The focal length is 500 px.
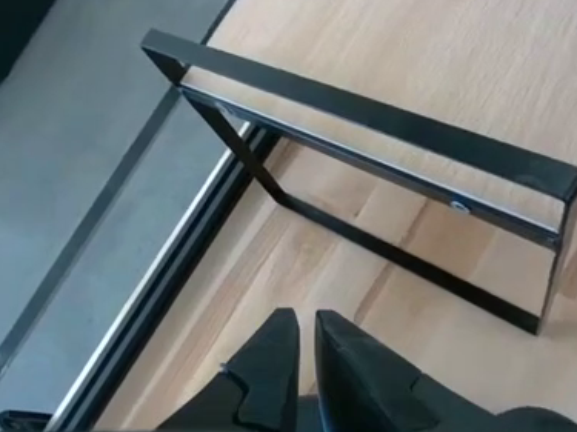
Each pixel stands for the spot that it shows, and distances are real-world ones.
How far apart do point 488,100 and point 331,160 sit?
19.5cm

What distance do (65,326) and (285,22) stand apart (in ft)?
5.086

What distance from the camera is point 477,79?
8.02 inches

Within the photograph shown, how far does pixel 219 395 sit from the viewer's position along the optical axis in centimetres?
6.5

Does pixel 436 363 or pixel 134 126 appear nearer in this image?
pixel 436 363

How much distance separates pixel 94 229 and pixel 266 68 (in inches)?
62.99

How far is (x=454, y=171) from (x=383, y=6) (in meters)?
0.099

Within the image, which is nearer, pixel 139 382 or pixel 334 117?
pixel 334 117

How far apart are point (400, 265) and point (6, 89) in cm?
237.8

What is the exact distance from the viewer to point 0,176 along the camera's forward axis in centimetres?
198.7

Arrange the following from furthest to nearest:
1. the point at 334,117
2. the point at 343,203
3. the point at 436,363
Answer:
the point at 343,203, the point at 436,363, the point at 334,117

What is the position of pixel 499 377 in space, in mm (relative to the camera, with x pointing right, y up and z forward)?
(122, -94, 291)

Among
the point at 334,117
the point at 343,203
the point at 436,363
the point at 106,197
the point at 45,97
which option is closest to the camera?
the point at 334,117

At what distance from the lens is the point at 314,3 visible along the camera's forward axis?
0.840ft

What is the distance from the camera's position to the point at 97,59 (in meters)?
2.031

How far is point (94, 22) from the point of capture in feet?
6.984

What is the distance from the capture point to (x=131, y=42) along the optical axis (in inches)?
78.10

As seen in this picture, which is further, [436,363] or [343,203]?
[343,203]

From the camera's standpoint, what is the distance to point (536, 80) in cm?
19.4

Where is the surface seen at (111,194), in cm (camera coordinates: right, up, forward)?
(-61.6, 7.4, 170.2)

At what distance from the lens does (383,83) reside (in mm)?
220

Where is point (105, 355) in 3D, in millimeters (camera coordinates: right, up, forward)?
(-146, -112, 383)

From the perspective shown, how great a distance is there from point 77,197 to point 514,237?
5.615 ft
